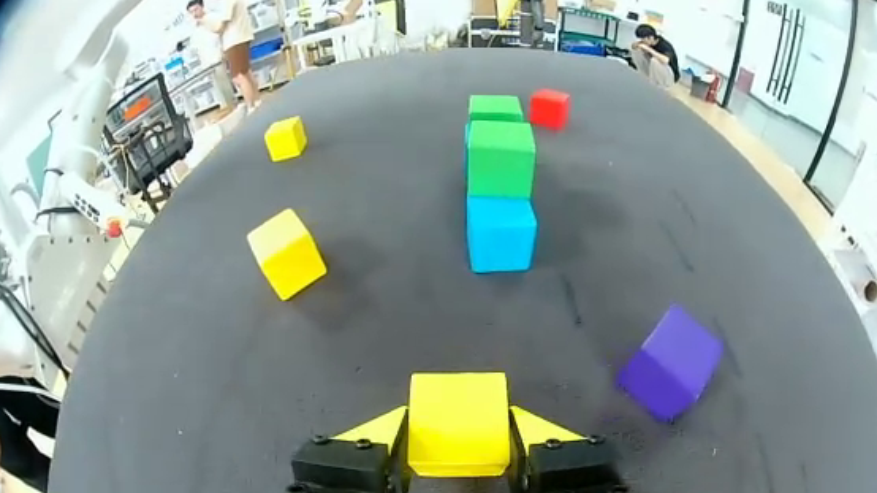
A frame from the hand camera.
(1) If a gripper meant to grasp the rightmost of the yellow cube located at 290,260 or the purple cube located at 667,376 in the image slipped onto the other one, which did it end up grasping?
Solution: The yellow cube
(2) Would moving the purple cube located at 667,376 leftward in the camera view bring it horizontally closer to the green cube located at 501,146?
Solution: Yes
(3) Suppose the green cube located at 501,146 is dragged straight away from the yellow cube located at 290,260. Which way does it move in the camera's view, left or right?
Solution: Right
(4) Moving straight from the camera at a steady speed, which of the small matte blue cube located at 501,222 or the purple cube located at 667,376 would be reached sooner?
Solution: The purple cube
